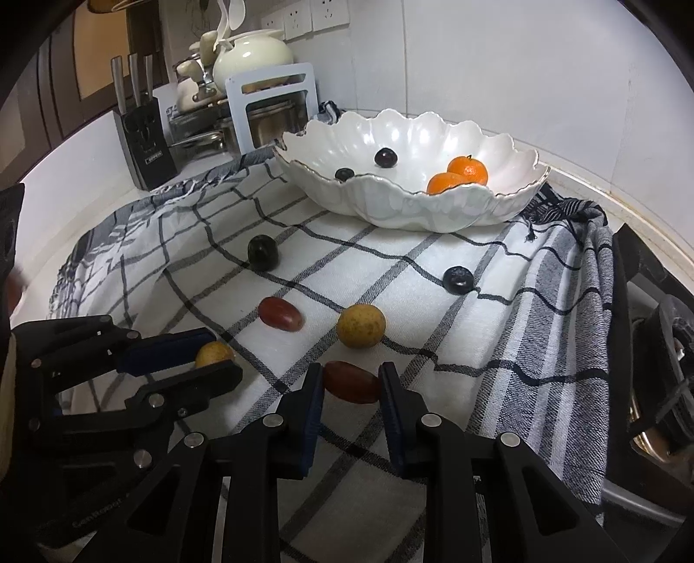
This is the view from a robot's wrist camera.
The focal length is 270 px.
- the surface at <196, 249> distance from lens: 22.4 cm
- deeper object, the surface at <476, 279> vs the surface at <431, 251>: the surface at <431, 251>
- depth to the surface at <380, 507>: 9.3 cm
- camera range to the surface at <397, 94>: 34.3 cm
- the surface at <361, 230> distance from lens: 23.1 cm
